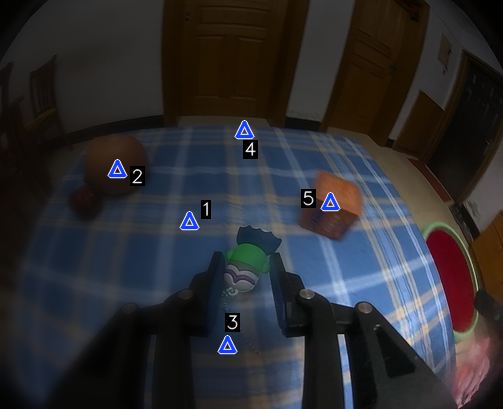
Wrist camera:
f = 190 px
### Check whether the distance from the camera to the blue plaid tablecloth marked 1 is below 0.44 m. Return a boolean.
true

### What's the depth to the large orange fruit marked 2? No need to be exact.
0.16 m from the camera.

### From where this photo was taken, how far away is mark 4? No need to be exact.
I'd estimate 0.31 m.

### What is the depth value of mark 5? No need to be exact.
I'd estimate 0.16 m.

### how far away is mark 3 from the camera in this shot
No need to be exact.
0.11 m or so.

